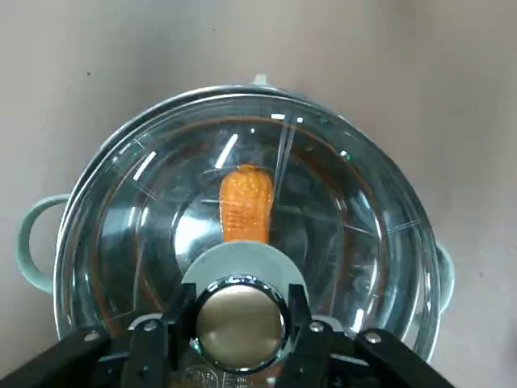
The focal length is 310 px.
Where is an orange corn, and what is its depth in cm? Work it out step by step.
Position in the image: (245, 206)
Endpoints: (219, 202), (272, 203)
Apparent size = sqrt((272 - 219)^2 + (203 - 202)^2) = 53 px
Physical size: about 4.0 cm
Distance = focal length * physical size / apparent size = 310 * 4.0 / 53 = 23.4 cm
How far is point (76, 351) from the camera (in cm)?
9.4
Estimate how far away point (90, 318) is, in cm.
19.7
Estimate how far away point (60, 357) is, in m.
0.091
